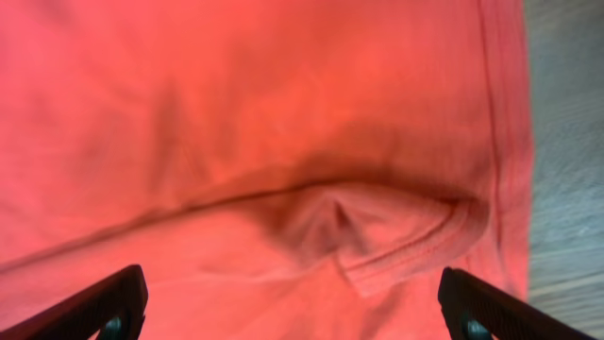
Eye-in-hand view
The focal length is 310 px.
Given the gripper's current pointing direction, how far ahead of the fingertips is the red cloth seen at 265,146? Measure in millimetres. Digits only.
75
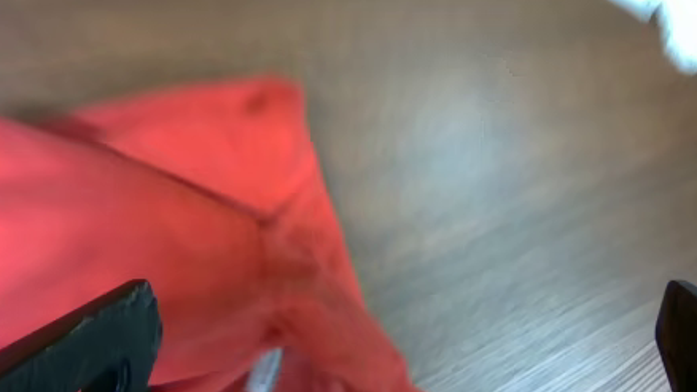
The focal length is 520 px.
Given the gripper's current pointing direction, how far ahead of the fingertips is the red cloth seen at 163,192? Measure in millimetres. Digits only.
75
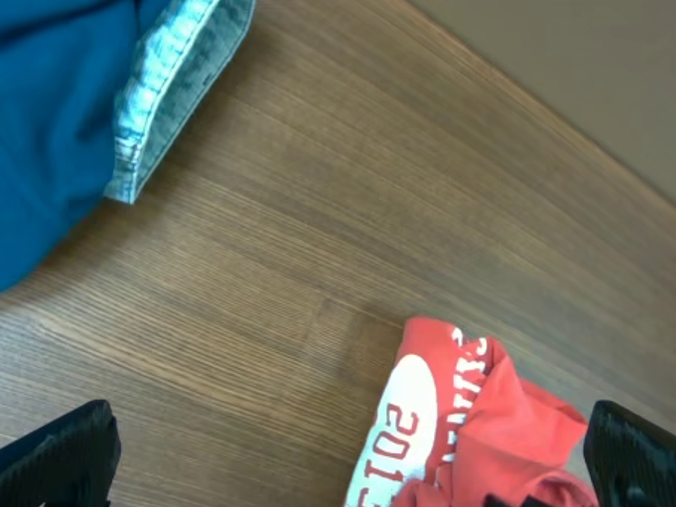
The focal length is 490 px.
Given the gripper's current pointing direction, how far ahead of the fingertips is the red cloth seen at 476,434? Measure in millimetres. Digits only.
164
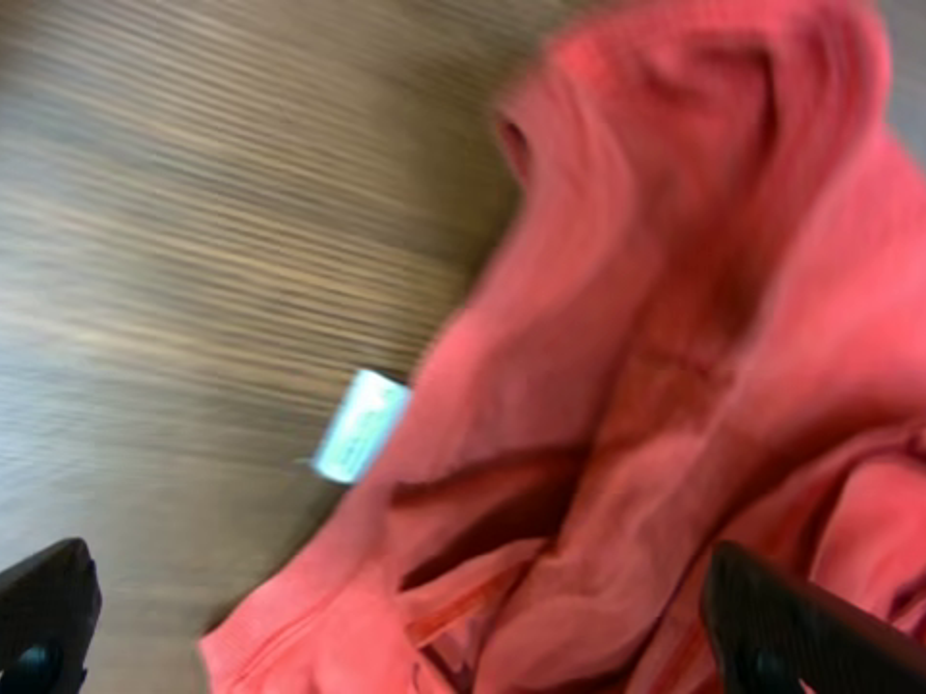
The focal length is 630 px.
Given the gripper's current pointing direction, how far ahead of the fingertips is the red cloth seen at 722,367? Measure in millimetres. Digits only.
83
